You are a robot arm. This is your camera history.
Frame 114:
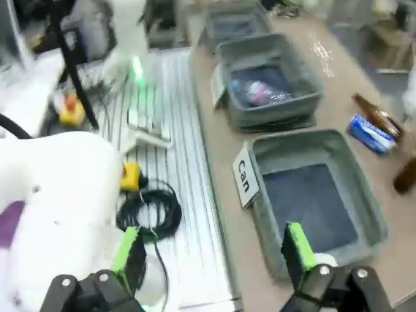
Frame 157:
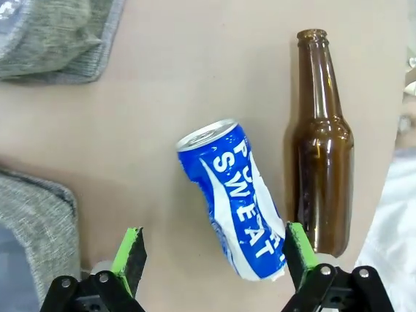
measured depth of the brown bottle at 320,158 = 19 cm
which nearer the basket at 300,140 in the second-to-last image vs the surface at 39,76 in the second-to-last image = The basket at 300,140 in the second-to-last image
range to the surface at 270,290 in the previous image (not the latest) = 42 cm
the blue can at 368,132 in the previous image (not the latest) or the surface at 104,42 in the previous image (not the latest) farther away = The surface at 104,42 in the previous image (not the latest)
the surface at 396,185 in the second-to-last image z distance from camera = 52 cm
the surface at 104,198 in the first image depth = 29 cm
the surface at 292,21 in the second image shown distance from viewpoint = 21 cm
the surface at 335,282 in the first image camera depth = 9 cm
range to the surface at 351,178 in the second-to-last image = 51 cm
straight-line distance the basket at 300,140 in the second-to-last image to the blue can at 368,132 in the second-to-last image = 21 cm
